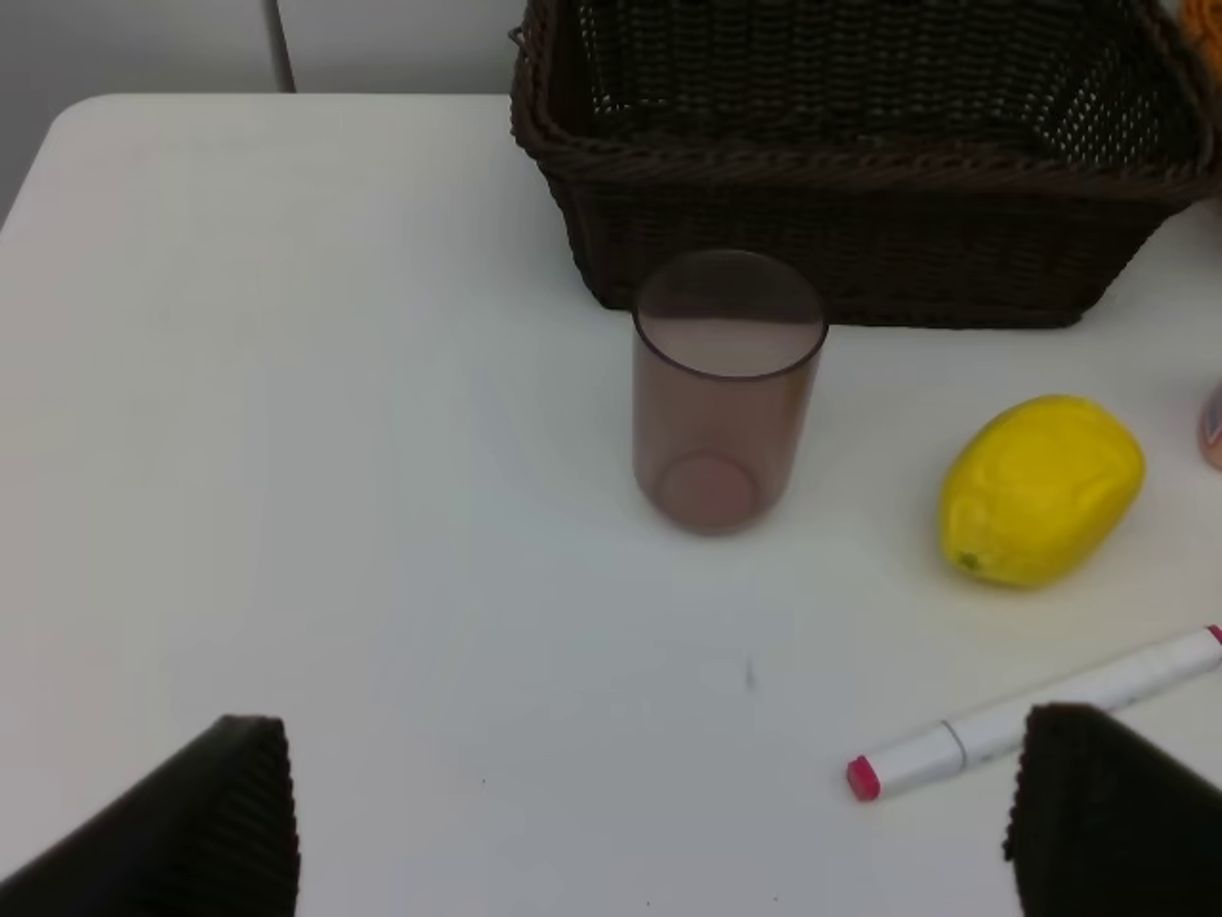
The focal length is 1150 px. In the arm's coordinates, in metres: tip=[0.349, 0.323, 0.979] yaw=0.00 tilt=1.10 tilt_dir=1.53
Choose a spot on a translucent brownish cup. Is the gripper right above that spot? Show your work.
Translucent brownish cup: pixel (726, 394)
Going straight down, the gripper lands: below the image
Error right in the image ≈ 0.045 m
Error up in the image ≈ 0.208 m
Image right, in the arm's axes = (cos(yaw), sin(yaw)) = (cos(0.00), sin(0.00)) = (1.000, 0.000)
Image up, in the arm's axes = (-sin(yaw), cos(yaw)) = (0.000, 1.000)
Move = error right × image right + error up × image up = 0.045 × (1.000, 0.000) + 0.208 × (0.000, 1.000) = (0.045, 0.208) m
New position = tip + move = (0.349, 0.323) + (0.045, 0.208) = (0.394, 0.531) m
Distance to move = √(0.045² + 0.208²) = 0.213 m
Lined up (within 0.02 m)? 0.213 ≥ 0.02, so no
